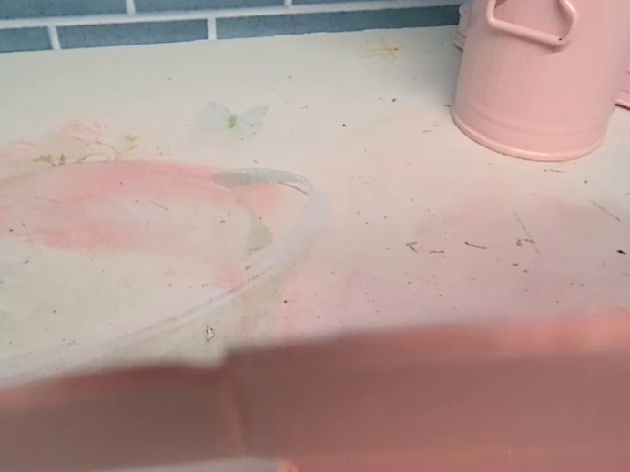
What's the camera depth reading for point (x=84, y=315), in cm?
26.3
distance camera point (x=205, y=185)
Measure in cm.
33.5
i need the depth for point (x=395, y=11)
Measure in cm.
52.5
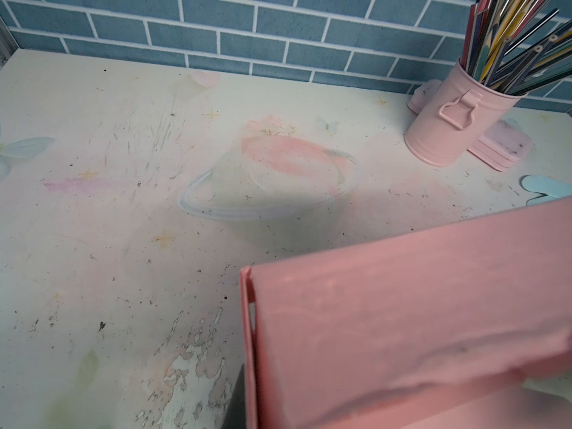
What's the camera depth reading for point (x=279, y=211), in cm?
32.4
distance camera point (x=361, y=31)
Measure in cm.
47.7
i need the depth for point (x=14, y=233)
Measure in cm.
23.2
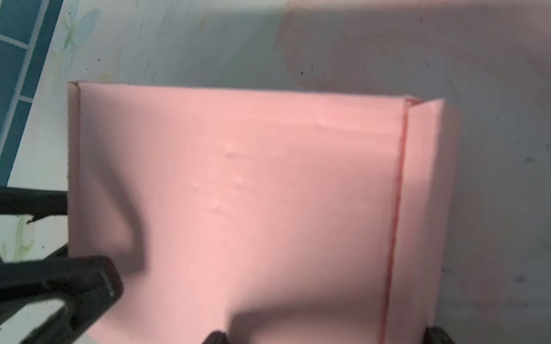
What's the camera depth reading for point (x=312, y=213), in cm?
8.5
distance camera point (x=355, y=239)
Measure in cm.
7.8
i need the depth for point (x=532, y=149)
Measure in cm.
9.6
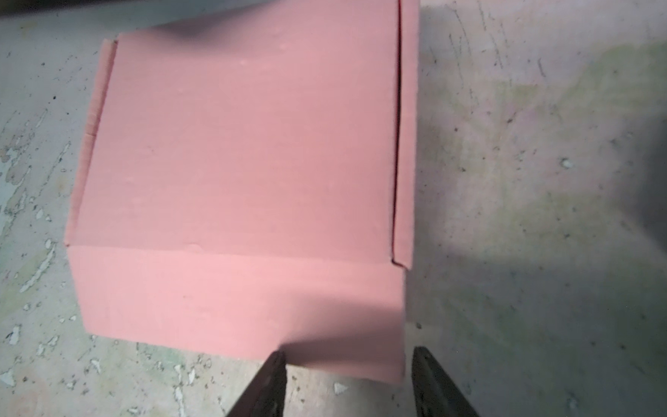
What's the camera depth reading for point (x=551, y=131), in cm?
11.1
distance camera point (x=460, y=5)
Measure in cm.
13.5
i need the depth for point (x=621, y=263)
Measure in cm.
9.5
